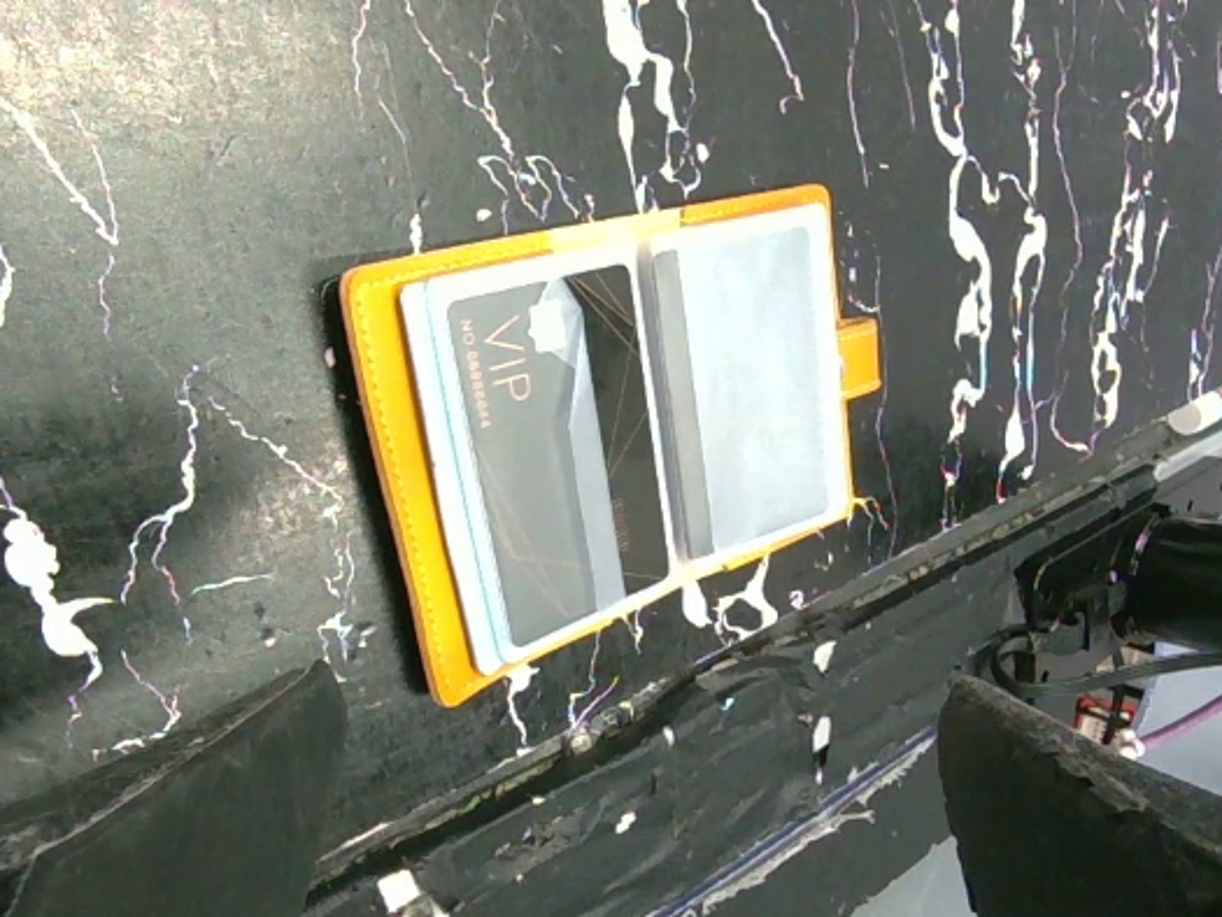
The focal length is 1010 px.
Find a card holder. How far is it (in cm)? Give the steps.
Position in the image: (613, 366)
Opposite edges: (584, 227), (672, 589)
Apparent span = √((672 - 584)² + (589 - 227)²) = 373 px
True span ≈ 9.9 cm
Distance from the camera = focal length · true span / apparent span = 1010 · 9.9 / 373 = 26.8 cm
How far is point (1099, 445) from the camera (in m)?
0.454
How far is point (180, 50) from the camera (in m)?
0.186
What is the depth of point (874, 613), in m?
0.370
